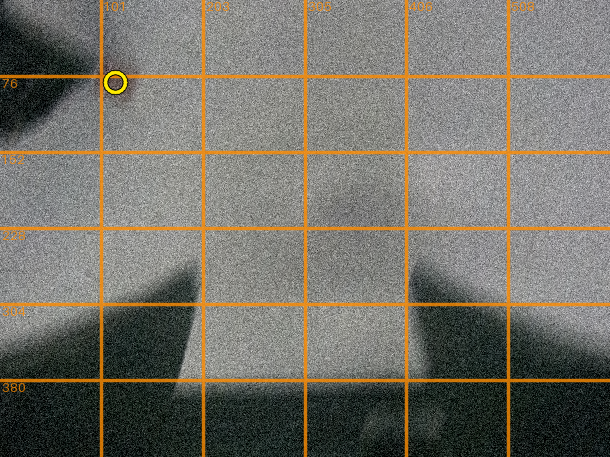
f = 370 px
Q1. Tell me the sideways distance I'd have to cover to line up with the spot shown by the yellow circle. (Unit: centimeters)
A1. left: 15.6 cm

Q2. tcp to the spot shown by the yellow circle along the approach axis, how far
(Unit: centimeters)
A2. 20.7 cm

